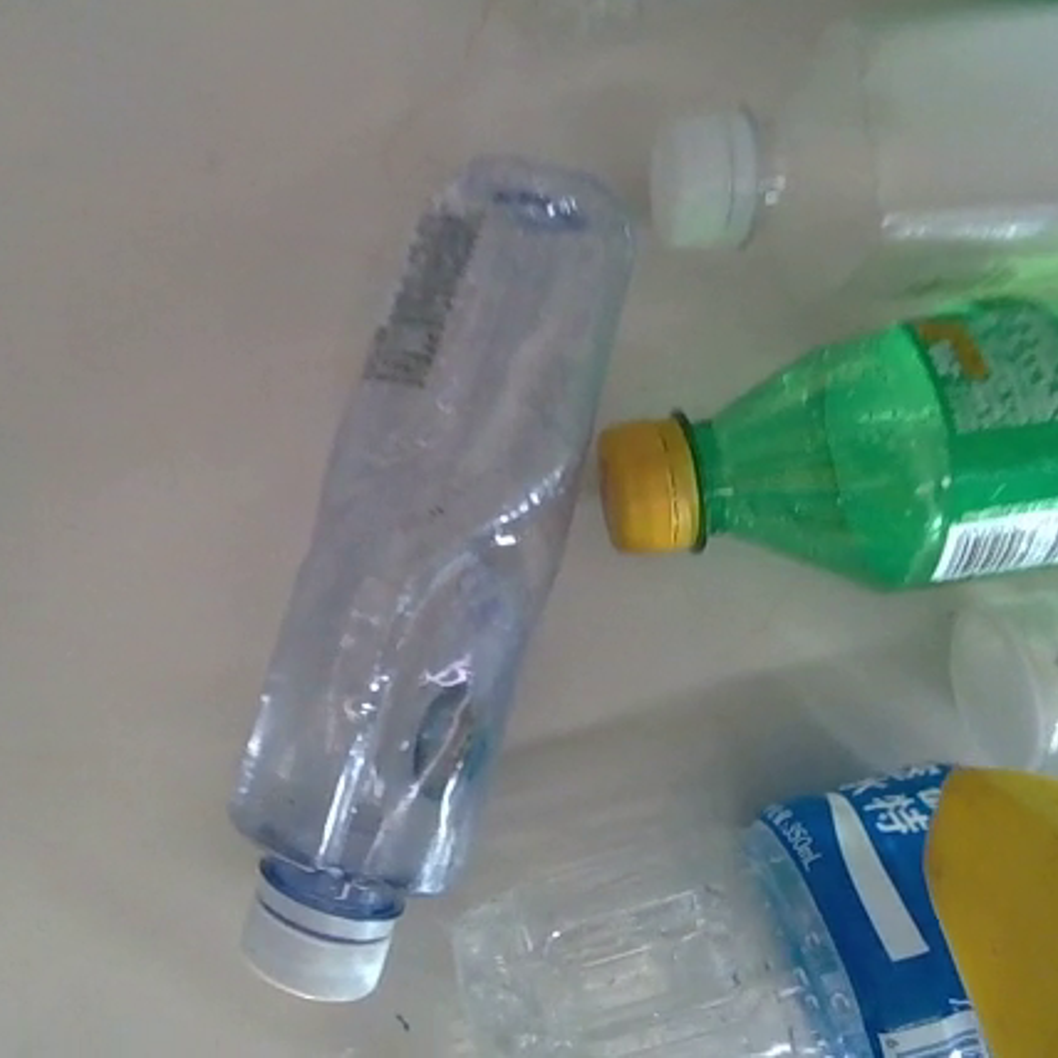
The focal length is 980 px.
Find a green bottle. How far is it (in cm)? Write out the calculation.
Position in the image: (920, 454)
Endpoints: (900, 322), (948, 581)
Size in pixels = sqrt((948 - 900)^2 + (581 - 322)^2) = 263 px
Physical size ≈ 5.4 cm
Distance = focal length * physical size / size in pixels = 980 * 5.4 / 263 = 20.1 cm
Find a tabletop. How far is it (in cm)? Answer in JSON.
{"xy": [3, 241], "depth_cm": 25.9}
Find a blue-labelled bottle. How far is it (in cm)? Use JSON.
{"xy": [821, 925], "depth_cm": 18.5}
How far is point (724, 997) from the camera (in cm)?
22.6
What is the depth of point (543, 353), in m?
0.206
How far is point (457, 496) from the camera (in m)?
0.200
